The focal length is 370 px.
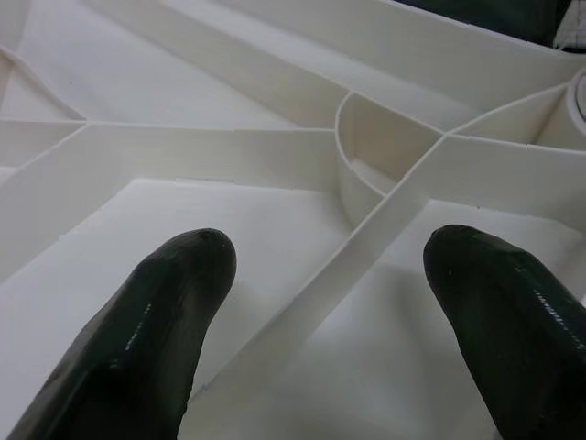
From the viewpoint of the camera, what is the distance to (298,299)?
0.107 metres

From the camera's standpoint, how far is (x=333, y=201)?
0.475 feet

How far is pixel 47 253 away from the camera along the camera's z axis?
15.1 cm

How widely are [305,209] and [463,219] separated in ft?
0.189

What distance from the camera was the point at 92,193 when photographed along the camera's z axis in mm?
158

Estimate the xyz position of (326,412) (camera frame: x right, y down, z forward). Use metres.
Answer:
(0.008, 0.051, 0.100)

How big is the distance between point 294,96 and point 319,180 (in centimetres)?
5.4

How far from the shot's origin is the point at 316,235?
13.7cm

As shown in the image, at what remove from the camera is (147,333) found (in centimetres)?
5.9

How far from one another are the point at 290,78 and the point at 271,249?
8.9 cm

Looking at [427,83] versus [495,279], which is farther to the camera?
[427,83]

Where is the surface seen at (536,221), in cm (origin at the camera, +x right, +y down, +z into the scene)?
(8.2, 0.0, 12.5)

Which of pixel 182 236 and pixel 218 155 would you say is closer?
pixel 182 236

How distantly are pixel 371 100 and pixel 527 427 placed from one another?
116mm

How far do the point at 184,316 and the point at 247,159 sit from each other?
0.094 meters

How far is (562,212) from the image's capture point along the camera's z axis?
12.1 centimetres

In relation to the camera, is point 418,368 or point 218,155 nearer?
point 418,368

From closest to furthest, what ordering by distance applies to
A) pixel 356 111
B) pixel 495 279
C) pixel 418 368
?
pixel 495 279
pixel 418 368
pixel 356 111

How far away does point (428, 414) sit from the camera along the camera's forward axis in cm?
9.2

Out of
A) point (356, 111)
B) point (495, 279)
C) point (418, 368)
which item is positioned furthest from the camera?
point (356, 111)

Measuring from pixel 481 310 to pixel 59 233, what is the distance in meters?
0.158

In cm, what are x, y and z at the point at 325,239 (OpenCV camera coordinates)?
(1.1, 0.7, 13.4)

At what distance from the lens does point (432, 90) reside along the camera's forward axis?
0.180 meters
